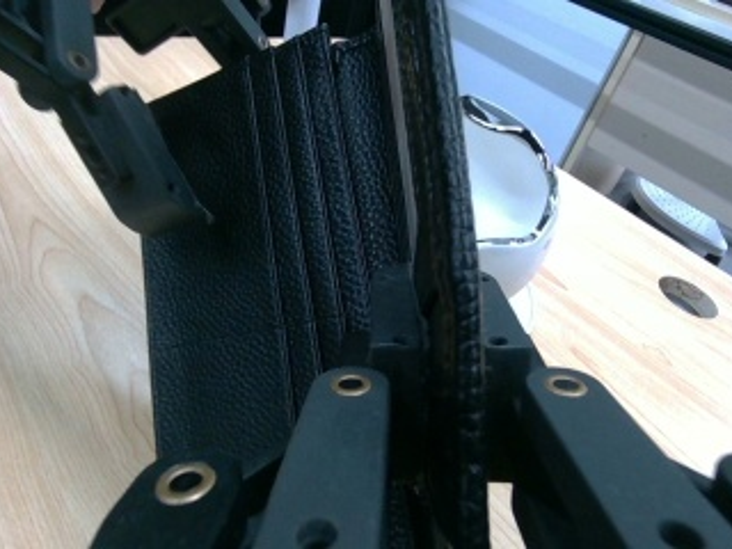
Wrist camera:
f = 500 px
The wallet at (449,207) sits 7.6 centimetres from the camera.
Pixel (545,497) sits 6.6 centimetres from the camera.
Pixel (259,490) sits 6.4 centimetres from the camera.
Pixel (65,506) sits 18.5 centimetres from the camera.
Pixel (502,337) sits 8.0 centimetres from the camera.
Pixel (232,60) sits 18.9 centimetres from the camera.
